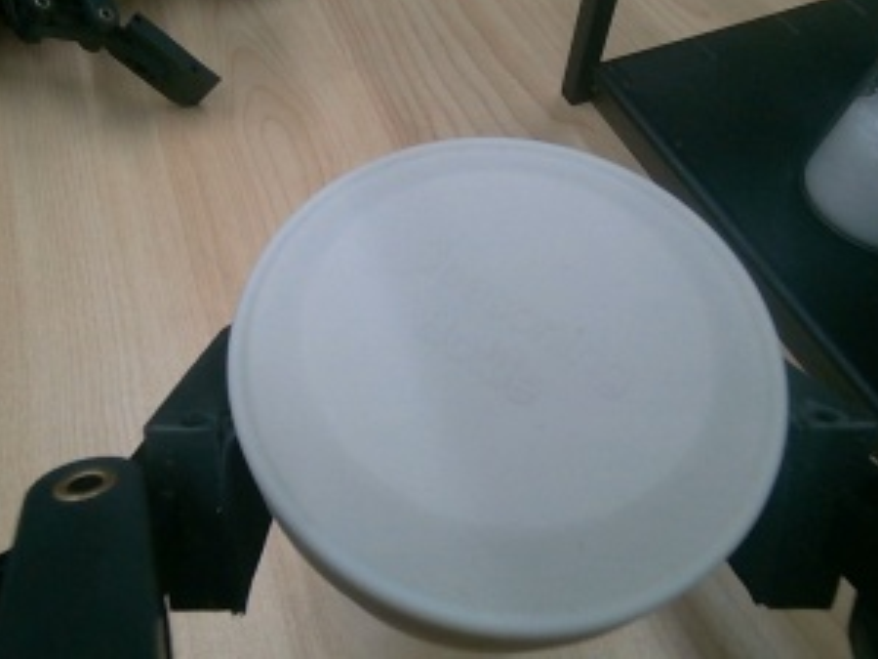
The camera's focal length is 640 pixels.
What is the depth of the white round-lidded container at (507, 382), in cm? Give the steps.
True size ≈ 6.0 cm
Edge pixels: (261, 494), (751, 284)
Apparent size = √((751 − 261)² + (494 − 284)²) = 533 px
Distance from the camera = focal length × true size / apparent size = 640 × 6.0 / 533 = 7.2 cm
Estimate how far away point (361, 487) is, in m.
0.063
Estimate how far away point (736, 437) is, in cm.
6.6
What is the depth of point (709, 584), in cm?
18.4
